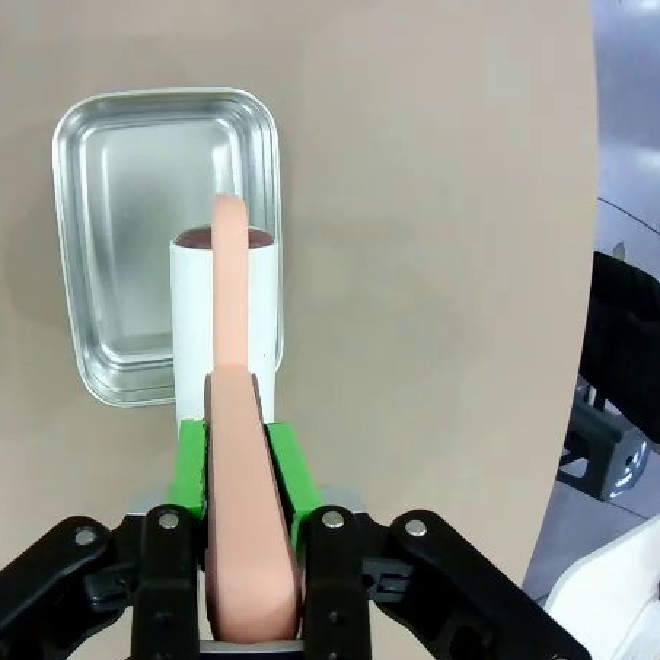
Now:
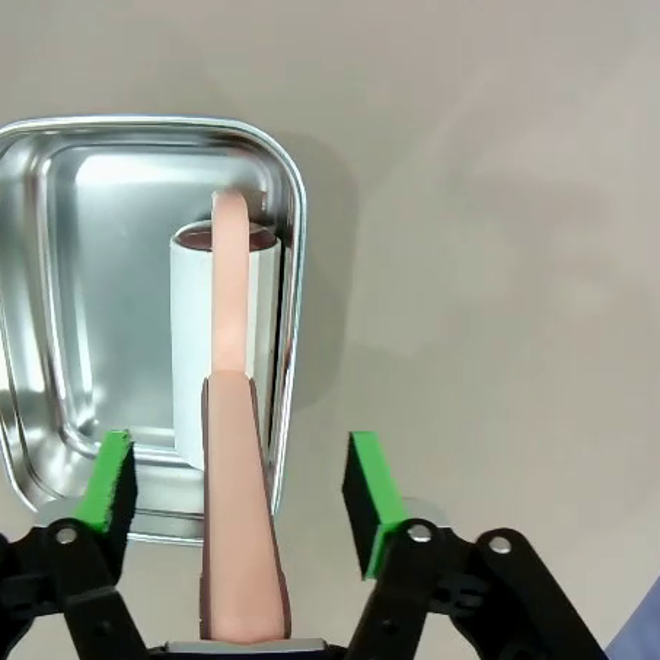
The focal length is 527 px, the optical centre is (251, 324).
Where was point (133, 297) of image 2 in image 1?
[145, 230]
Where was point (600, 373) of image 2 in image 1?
[466, 242]
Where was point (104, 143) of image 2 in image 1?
[116, 118]
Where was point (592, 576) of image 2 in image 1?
[513, 418]
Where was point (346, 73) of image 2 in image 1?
[269, 67]
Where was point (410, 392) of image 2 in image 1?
[340, 271]
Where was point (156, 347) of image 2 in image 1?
[164, 265]
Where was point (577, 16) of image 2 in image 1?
[405, 15]
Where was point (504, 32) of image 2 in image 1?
[361, 31]
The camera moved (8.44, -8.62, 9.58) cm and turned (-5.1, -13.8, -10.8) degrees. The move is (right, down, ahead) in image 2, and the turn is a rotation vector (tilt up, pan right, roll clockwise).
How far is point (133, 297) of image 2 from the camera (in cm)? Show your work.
Same point in image 1: (145, 230)
Lens distortion: small
Without the rotation = (145, 230) rotated by (5.1, 13.8, 10.8) degrees = (296, 176)
Parallax in x = 296 - 133 = 163 px
Pixels from centre = 296 - 251 = 45 px
Depth = (focal length * move right - pixels from centre * move ahead) / parallax = (527 * 8.44 - 45 * 9.58) / 163 = (4447.88 - 431.1) / 163 = 4016.78 / 163 = 24.6 cm
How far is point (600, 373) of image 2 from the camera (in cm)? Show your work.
Same point in image 1: (466, 242)
Lens distortion: too large to triangulate
Estimated depth: about 25.3 cm
